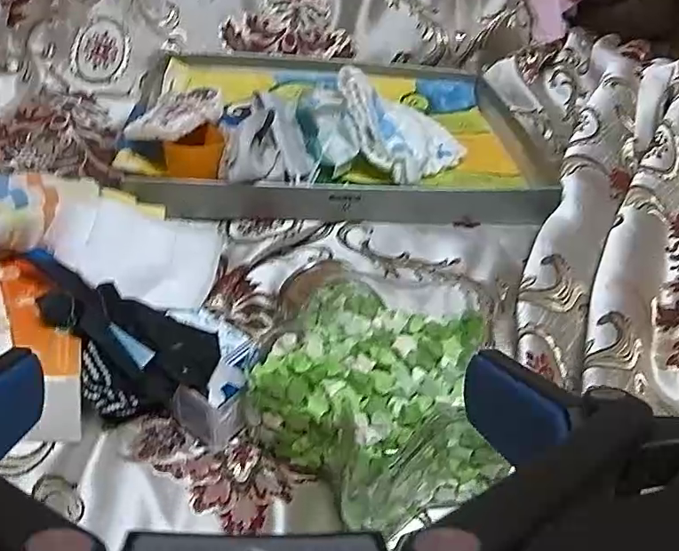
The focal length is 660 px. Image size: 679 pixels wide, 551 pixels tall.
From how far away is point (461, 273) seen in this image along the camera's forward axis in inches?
18.34

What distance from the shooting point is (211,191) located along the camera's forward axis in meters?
0.488

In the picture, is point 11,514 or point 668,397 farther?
point 668,397

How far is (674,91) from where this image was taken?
23.47 inches

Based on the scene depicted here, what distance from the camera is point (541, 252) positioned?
0.464 meters

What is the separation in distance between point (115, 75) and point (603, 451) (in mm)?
666

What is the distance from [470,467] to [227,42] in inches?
21.68

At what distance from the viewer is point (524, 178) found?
598mm

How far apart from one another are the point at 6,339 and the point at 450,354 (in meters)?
0.230

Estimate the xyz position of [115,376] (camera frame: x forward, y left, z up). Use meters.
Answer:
(0.315, 0.110, -0.052)

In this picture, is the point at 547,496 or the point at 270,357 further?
the point at 270,357

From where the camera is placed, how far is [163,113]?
1.715ft

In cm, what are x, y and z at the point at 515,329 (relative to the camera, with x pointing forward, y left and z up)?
(41.7, -11.4, -3.6)

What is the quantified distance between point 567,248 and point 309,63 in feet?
1.220

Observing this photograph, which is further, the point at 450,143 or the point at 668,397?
the point at 450,143

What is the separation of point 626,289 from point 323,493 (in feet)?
0.828

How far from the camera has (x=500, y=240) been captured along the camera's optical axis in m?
0.510

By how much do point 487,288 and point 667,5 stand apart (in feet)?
1.871

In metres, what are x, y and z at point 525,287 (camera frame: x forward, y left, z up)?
(0.435, -0.126, -0.010)

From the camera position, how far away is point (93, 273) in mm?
360

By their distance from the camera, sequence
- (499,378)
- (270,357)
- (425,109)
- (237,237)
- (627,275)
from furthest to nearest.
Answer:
(425,109) > (237,237) > (627,275) > (270,357) > (499,378)

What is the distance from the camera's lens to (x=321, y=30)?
2.324 ft

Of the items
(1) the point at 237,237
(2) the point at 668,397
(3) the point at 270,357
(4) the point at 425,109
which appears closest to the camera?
(3) the point at 270,357
